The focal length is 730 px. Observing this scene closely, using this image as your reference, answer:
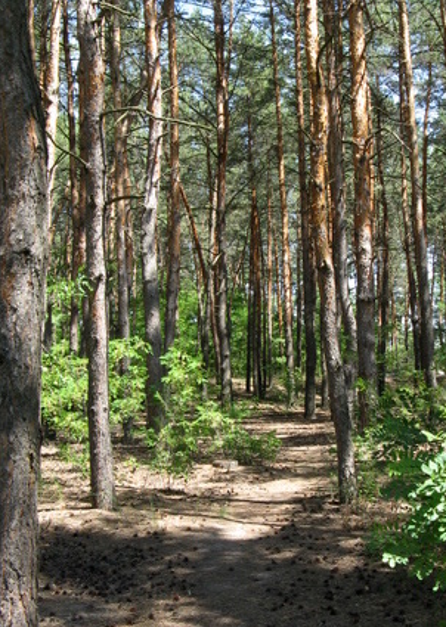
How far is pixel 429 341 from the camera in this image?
15.4m

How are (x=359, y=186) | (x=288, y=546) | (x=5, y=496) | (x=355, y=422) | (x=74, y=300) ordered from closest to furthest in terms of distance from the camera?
(x=5, y=496) → (x=288, y=546) → (x=359, y=186) → (x=355, y=422) → (x=74, y=300)

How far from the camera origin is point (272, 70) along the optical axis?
77.5 feet

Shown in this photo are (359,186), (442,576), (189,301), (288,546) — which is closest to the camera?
(442,576)

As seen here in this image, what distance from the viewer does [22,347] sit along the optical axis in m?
4.13

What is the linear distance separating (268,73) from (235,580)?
787 inches

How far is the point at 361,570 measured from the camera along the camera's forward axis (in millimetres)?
7473

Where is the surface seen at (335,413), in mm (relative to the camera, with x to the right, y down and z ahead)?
(1499, 1331, 9690)

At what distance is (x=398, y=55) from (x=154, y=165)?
8.45 metres

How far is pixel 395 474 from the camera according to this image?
3547 millimetres

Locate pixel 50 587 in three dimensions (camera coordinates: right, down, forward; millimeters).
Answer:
(-1735, 2773, 7454)

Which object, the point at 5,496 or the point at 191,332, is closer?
the point at 5,496

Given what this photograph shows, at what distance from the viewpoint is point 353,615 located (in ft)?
21.2

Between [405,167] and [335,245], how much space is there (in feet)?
34.5

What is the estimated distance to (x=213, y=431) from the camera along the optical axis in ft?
42.0

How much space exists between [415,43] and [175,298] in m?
12.4

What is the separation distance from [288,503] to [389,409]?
273cm

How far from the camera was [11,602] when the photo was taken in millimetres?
3925

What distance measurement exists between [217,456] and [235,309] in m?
18.5

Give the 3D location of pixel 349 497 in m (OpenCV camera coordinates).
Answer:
(1.70, 2.48, 9.81)

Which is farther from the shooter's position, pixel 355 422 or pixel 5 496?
pixel 355 422

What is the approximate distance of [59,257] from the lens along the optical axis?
30558 mm
